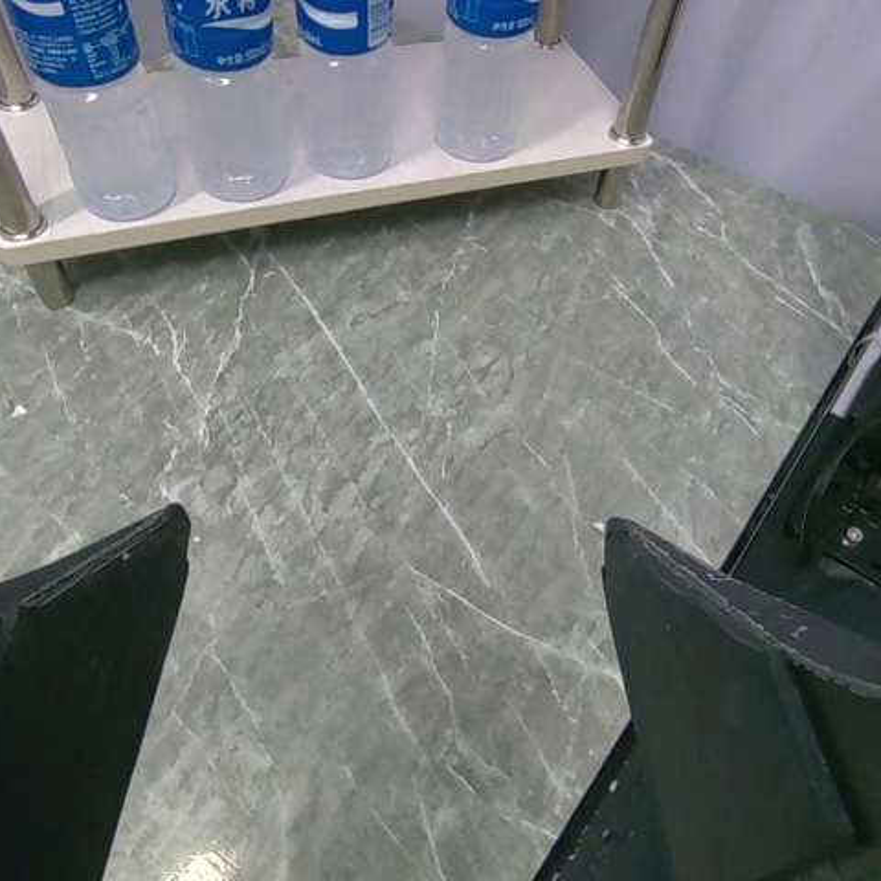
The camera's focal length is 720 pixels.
From the tips of the fingers, how far forward along the approach axis is the bottle at (81,46)? Answer: Approx. 13.3 in.
Should the end effector go left or right so it's aligned with the bottle at (81,46)? Answer: Left!
